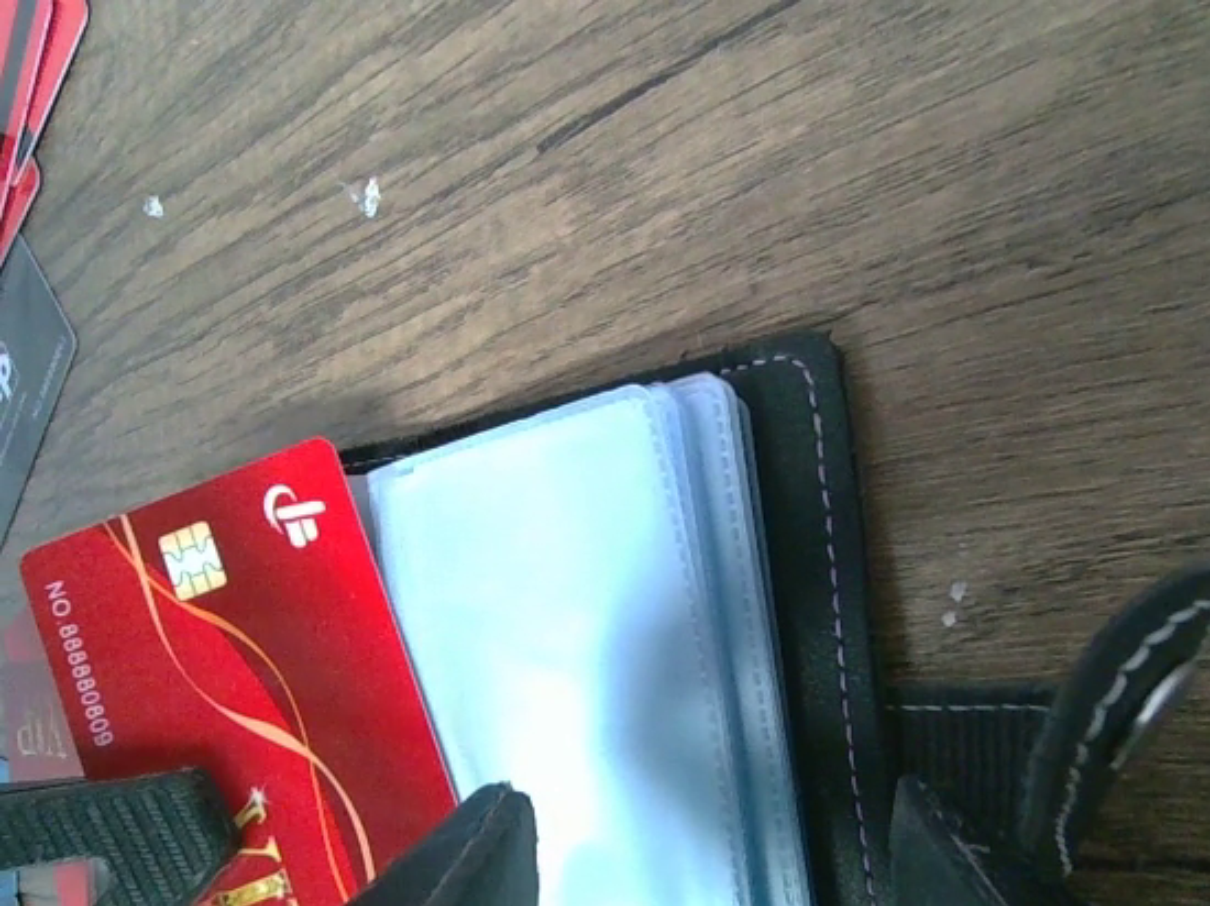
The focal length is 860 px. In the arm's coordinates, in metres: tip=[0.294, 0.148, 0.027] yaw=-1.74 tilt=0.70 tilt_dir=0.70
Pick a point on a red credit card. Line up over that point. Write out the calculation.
Red credit card: at (216, 627)
Going straight down, the gripper lands at: (730, 828)
Offset right in the image ≈ -0.081 m
Offset up in the image ≈ 0.019 m
Image right, in the arm's axes = (cos(yaw), sin(yaw)) = (cos(-1.74), sin(-1.74)) = (-0.168, -0.986)
Image up, in the arm's axes = (-sin(yaw), cos(yaw)) = (0.986, -0.168)
Move = offset right × image right + offset up × image up = -0.081 × (-0.168, -0.986) + 0.019 × (0.986, -0.168) = (0.032, 0.077) m
Target = tip + move = (0.294, 0.148) + (0.032, 0.077) = (0.326, 0.225) m
Length of the move = √(0.032² + 0.077²) = 0.083 m
Lined up to begin with (within 0.02 m)? 0.083 ≥ 0.02, so no
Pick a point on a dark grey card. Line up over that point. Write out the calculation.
Dark grey card: at (36, 335)
Going straight down, the gripper lands at: (730, 828)
Offset right in the image ≈ -0.215 m
Offset up in the image ≈ 0.083 m
Image right, in the arm's axes = (cos(yaw), sin(yaw)) = (cos(-1.74), sin(-1.74)) = (-0.168, -0.986)
Image up, in the arm's axes = (-sin(yaw), cos(yaw)) = (0.986, -0.168)
Move = offset right × image right + offset up × image up = -0.215 × (-0.168, -0.986) + 0.083 × (0.986, -0.168) = (0.118, 0.198) m
Target = tip + move = (0.294, 0.148) + (0.118, 0.198) = (0.412, 0.346) m
Length of the move = √(0.118² + 0.198²) = 0.230 m
Lined up to begin with (within 0.02 m)? 0.230 ≥ 0.02, so no
